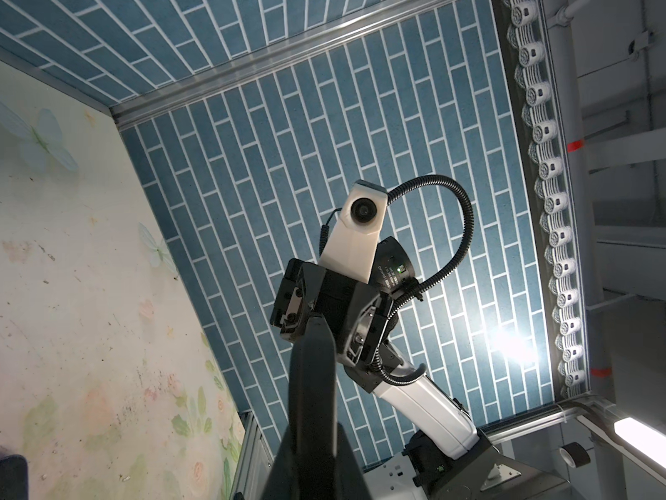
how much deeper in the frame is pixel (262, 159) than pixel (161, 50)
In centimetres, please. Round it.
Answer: 16 centimetres
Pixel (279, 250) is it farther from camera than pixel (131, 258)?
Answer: Yes
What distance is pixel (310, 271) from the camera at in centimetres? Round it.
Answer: 22 centimetres
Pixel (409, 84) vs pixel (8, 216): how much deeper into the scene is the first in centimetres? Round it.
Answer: 40 centimetres
